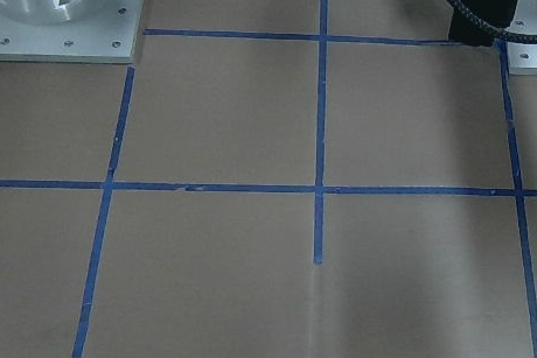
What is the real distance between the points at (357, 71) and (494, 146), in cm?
20.8
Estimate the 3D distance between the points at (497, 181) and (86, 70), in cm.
54.5
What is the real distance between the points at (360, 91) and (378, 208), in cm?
18.2
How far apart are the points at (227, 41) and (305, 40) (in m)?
0.10
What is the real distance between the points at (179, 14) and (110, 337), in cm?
47.7
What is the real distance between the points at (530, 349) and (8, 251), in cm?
58.9
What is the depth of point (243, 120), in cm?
101.8
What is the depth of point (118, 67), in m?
1.05
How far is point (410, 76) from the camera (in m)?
1.06
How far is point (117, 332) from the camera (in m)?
0.87
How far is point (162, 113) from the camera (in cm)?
101.8
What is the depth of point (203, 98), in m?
1.03
